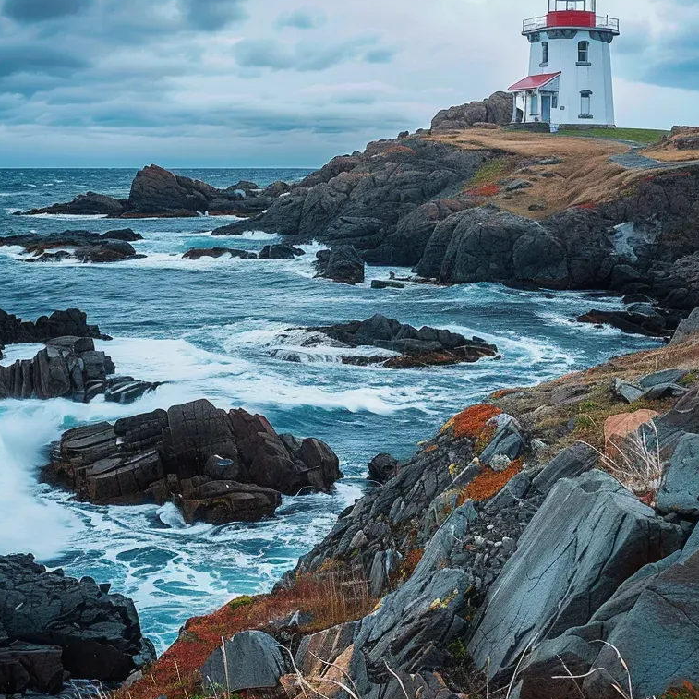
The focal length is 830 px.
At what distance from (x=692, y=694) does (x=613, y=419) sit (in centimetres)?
637

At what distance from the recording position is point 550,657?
6242mm

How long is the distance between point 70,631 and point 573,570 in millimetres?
10193

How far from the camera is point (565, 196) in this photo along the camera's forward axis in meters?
58.7

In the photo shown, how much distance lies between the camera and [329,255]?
60.7 m

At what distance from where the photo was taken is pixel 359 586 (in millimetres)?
12434

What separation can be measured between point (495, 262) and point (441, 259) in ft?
13.6

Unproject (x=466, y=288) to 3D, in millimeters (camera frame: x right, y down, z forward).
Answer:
(7418, -3873, 52415)

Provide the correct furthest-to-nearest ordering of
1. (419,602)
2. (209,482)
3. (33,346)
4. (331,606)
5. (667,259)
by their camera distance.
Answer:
1. (667,259)
2. (33,346)
3. (209,482)
4. (331,606)
5. (419,602)

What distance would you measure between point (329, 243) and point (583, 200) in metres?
21.7

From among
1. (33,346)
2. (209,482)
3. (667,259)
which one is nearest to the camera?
(209,482)

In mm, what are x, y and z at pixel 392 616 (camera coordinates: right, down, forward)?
(458, 2819, 8886)

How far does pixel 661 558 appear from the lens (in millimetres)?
6866

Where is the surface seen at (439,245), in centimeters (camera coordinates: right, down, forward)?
(623, -728, 5749)

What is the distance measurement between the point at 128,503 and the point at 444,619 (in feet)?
49.5

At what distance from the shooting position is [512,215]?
56.2 meters

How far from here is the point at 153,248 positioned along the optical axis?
72.3 metres

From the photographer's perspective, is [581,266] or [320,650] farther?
[581,266]

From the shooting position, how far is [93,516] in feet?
68.8

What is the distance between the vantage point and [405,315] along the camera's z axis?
147 feet

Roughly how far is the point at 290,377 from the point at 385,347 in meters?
5.07

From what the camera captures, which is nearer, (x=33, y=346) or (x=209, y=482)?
(x=209, y=482)
